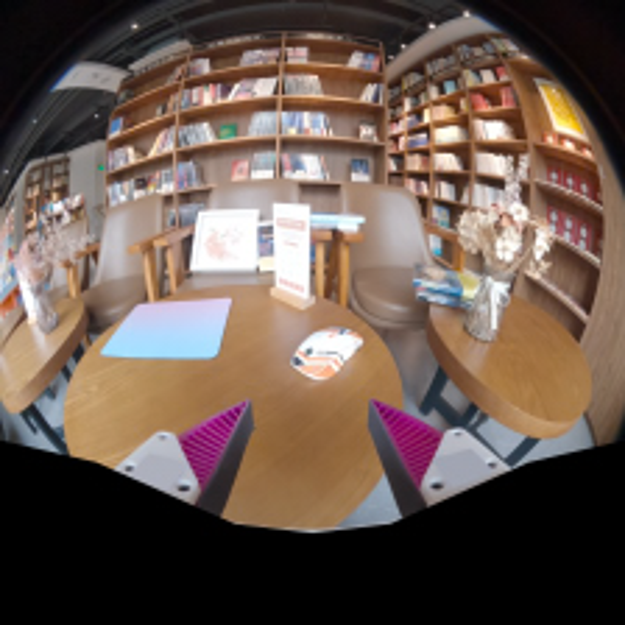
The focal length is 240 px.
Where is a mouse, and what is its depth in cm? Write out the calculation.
Position in the image: (325, 352)
Edges: (311, 336), (342, 367)
Span in the image = √((342 − 311)² + (367 − 336)²) = 44 px
Physical span ≈ 6.6 cm
Depth = focal length × physical span / span in the image = 240 × 6.6 / 44 = 36.0 cm
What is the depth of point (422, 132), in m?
2.452
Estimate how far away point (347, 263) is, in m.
0.837
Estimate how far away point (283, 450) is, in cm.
23.6
